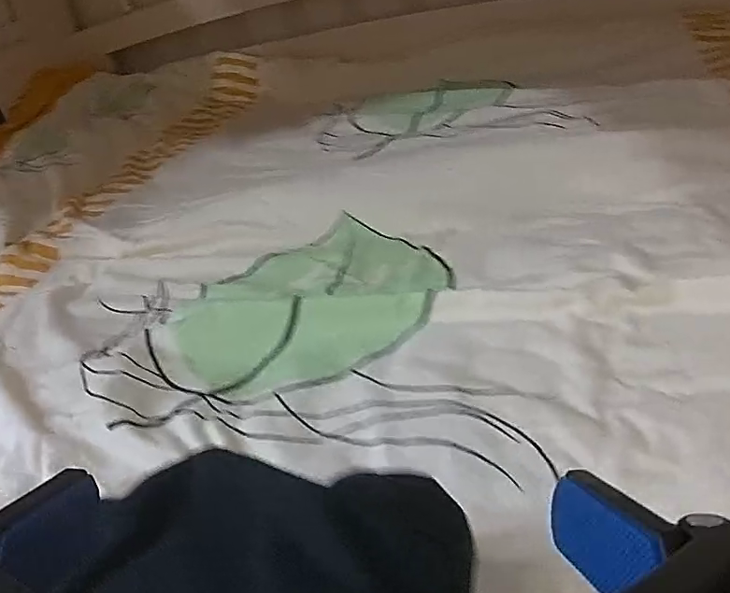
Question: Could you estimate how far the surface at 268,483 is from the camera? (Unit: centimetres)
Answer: 25.7

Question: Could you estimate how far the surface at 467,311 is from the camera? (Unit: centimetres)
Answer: 44.9

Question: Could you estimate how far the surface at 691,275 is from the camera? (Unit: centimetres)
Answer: 41.2

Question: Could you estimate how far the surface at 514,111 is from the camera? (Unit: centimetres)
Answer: 75.6

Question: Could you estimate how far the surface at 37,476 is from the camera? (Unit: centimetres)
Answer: 38.8

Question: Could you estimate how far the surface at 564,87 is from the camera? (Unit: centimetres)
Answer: 79.5

